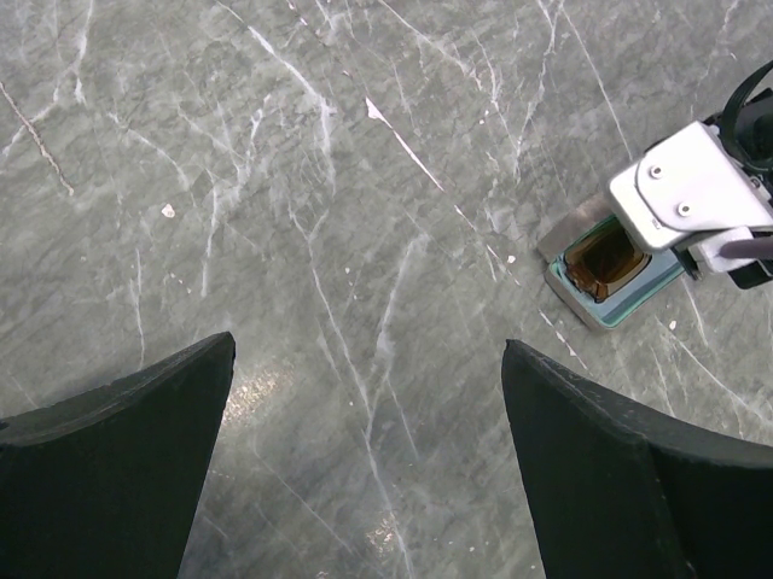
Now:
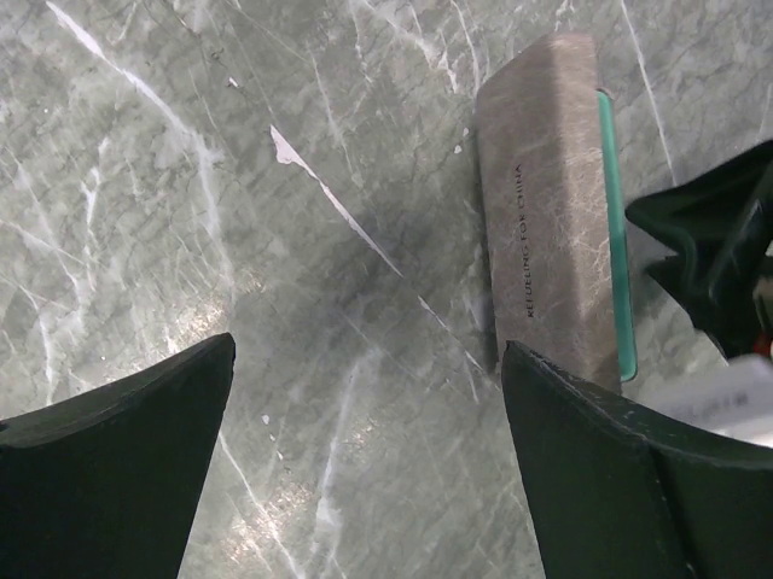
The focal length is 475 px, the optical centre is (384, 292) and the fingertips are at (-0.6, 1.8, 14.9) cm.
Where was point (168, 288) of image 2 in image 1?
[293, 180]
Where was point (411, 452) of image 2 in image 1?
[447, 309]
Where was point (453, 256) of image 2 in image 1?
[478, 183]
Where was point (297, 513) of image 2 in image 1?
[363, 339]
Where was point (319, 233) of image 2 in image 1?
[391, 159]
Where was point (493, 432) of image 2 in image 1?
[507, 304]
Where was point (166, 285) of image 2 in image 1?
[292, 178]
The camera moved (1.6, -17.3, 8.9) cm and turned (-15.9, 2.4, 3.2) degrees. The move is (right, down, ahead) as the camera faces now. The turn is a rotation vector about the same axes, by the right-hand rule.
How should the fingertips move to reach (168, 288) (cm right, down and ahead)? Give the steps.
In image 1: (293, 180)
Lens distortion: small
With the camera's turn undone = (293, 180) rotated by (15.9, -2.4, -3.2) degrees = (250, 32)
Parallax in y = 32 − 288 = -256 px
Pixels from centre = 32 − 292 = -260 px
Depth = (focal length × move down − pixels from centre × move ahead) ÷ parallax = (475 × (-17.3) − (-260) × 8.9) ÷ (-256) = (-8217.5 − (-2314)) ÷ (-256) = -5903.5 ÷ (-256) = 23.1 cm
Right of the camera = (x − centre x) × depth ÷ focal length = (168 − 384) × 23.1 ÷ 475 = -10.5 cm
Down from the camera = (y − centre y) × depth ÷ focal length = (288 − 292) × 23.1 ÷ 475 = -0.2 cm
From the fingertips = (right, down, depth) − fingertips = (-10.5, -0.2, 23.1) − (-0.6, 1.8, 14.9) = (-9.9, -2.0, 8.2) cm
Would closing now pinch that exact spot? no
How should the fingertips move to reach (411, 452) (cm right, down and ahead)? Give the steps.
In image 1: (447, 309)
Lens distortion: small
With the camera's turn undone = (447, 309) rotated by (15.9, -2.4, -3.2) degrees = (425, 172)
Parallax in y = 172 − 452 = -280 px
Pixels from centre = 172 − 292 = -120 px
Depth = (focal length × move down − pixels from centre × move ahead) ÷ parallax = (475 × (-17.3) − (-120) × 8.9) ÷ (-280) = (-8217.5 − (-1068)) ÷ (-280) = -7149.5 ÷ (-280) = 25.5 cm
Right of the camera = (x − centre x) × depth ÷ focal length = (411 − 384) × 25.5 ÷ 475 = 1.4 cm
Down from the camera = (y − centre y) × depth ÷ focal length = (452 − 292) × 25.5 ÷ 475 = 8.6 cm
From the fingertips = (right, down, depth) − fingertips = (1.4, 8.6, 25.5) − (-0.6, 1.8, 14.9) = (2.0, 6.8, 10.6) cm
Would closing now pinch that exact spot? no
